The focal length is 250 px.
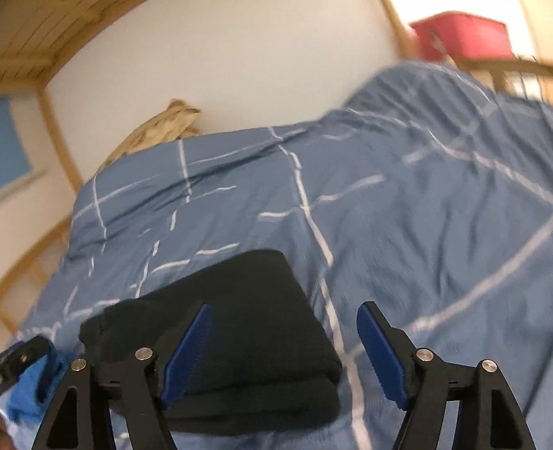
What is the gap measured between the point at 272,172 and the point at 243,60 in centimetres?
77.2

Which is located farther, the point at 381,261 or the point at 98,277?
the point at 98,277

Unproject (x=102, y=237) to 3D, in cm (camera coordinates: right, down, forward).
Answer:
(-59.8, 3.4, 69.9)

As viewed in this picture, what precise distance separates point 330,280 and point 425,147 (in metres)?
0.351

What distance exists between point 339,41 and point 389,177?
3.113 ft

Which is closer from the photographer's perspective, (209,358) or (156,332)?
(209,358)

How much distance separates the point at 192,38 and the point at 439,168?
1153 mm

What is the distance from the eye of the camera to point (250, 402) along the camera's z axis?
13.3cm

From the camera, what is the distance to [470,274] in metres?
0.177

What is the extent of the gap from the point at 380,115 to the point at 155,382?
2.686 ft

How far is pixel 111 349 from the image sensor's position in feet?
0.617

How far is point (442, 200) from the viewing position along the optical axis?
0.926ft

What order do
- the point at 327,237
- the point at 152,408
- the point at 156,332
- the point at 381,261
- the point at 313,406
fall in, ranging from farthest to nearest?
the point at 327,237 > the point at 381,261 > the point at 156,332 > the point at 313,406 > the point at 152,408

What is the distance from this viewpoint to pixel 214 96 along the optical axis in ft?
3.282

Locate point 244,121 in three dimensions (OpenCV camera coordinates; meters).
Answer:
(-0.145, -0.470, 1.054)

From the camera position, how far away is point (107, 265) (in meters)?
0.527

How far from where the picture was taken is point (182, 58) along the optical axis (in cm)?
91.1

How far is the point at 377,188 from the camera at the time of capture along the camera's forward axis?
37.6 centimetres

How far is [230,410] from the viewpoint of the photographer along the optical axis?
131mm

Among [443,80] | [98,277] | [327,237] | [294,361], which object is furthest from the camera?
[443,80]

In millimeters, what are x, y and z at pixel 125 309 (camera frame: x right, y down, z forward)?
(-171, 92, 231)

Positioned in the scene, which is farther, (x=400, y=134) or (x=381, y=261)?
(x=400, y=134)

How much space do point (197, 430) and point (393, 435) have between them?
143 millimetres
